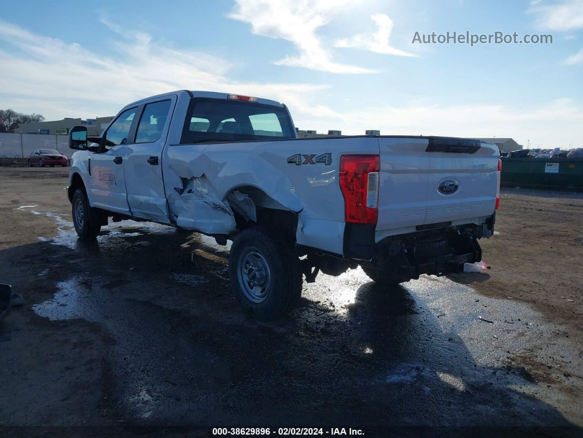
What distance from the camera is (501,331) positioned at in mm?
4133

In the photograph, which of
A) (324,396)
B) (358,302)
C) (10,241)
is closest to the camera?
(324,396)

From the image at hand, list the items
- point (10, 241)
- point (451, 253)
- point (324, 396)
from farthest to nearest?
point (10, 241) → point (451, 253) → point (324, 396)

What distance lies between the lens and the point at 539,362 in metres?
3.54

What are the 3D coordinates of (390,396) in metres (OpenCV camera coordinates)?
(0.67, 1.20, 3.03)

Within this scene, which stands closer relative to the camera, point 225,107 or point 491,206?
point 491,206

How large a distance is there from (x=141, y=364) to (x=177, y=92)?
3.35 m

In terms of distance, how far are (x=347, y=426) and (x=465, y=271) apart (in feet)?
12.5

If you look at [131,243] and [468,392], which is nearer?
[468,392]

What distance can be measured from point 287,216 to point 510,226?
285 inches

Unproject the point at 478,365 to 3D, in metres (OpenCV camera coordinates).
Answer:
(1.46, 1.14, 3.49)

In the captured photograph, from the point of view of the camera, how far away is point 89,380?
317 cm

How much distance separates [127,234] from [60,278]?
3.08 metres

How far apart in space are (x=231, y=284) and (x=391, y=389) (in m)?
2.03

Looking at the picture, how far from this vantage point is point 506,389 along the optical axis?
124 inches

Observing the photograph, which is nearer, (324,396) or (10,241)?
(324,396)

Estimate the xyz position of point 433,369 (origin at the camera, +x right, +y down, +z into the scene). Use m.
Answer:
(1.08, 1.15, 3.43)

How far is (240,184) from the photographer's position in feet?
13.8

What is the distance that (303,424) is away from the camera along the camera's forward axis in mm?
2713

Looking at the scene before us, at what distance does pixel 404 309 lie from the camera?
470 centimetres

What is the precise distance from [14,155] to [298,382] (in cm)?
4498

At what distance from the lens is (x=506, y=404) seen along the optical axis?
2963mm

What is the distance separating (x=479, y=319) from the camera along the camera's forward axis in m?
4.41
